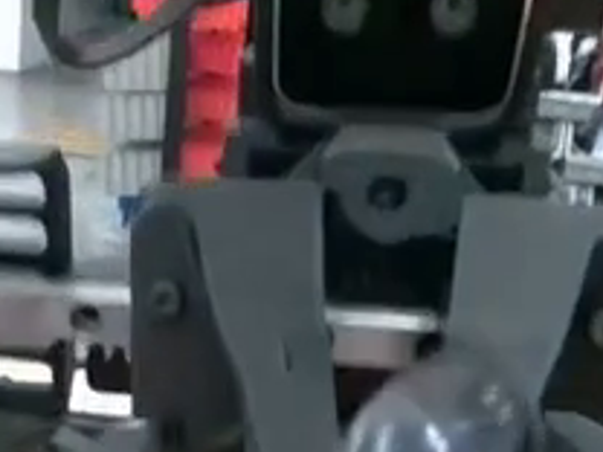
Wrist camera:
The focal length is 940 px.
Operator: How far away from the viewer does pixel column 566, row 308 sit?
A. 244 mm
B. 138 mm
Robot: B.
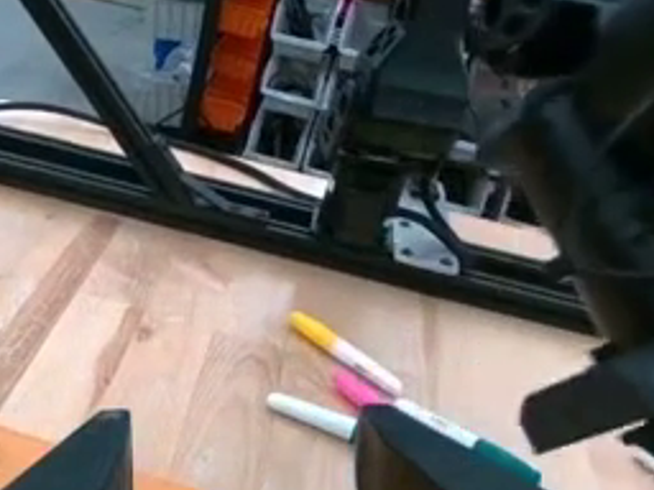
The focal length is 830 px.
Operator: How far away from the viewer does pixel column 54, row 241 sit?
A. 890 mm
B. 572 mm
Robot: B.
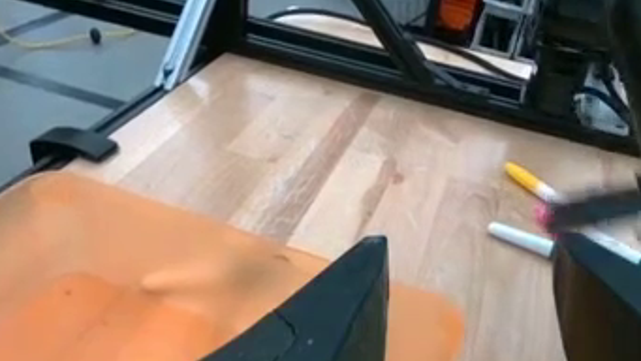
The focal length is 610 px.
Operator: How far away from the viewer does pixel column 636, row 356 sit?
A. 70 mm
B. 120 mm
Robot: A.
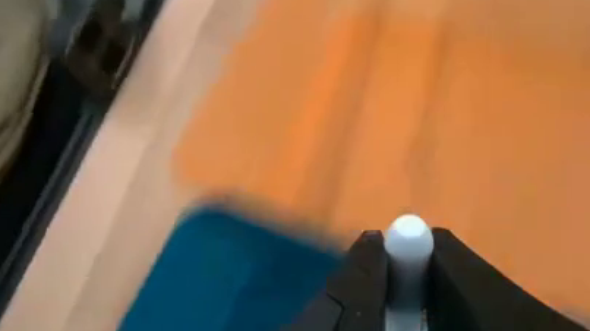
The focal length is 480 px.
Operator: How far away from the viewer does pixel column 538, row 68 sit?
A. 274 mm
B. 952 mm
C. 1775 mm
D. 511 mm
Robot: A.
